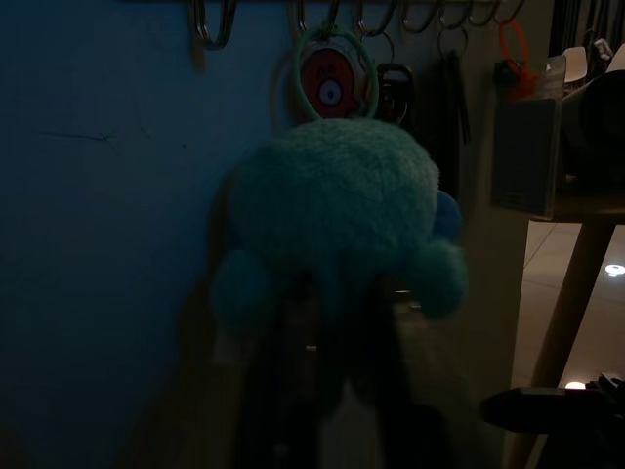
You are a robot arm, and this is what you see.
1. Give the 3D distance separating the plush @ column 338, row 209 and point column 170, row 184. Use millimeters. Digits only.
67
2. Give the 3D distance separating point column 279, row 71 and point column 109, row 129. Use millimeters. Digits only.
76
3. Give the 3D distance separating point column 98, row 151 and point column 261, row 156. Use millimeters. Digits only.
51
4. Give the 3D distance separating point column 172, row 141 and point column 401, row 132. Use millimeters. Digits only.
78
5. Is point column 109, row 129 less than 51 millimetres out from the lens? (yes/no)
No
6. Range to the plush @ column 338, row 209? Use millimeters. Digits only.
104
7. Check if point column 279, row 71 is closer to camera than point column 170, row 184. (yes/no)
No
